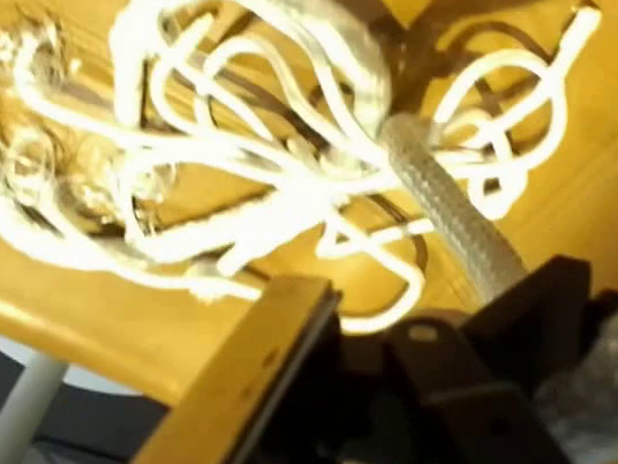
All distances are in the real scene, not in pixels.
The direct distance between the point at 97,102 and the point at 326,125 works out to 12 cm.
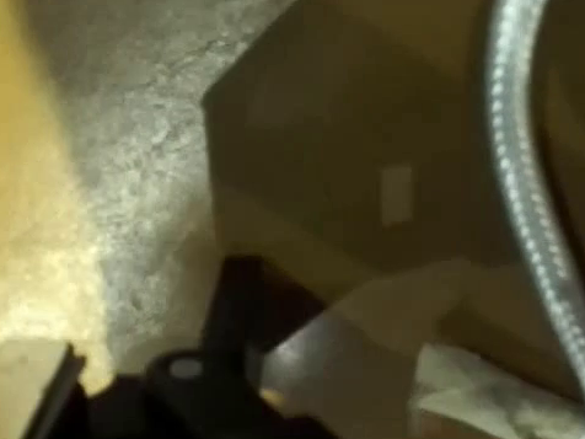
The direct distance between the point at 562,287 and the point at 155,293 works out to 7 cm.
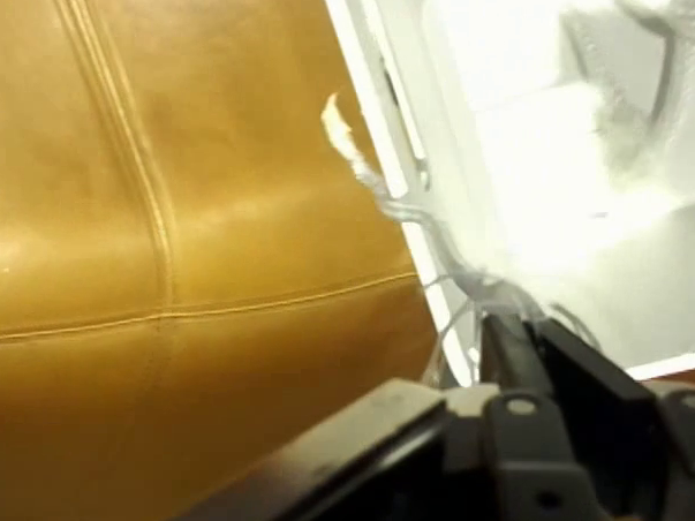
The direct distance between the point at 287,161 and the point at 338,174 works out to 3 cm.
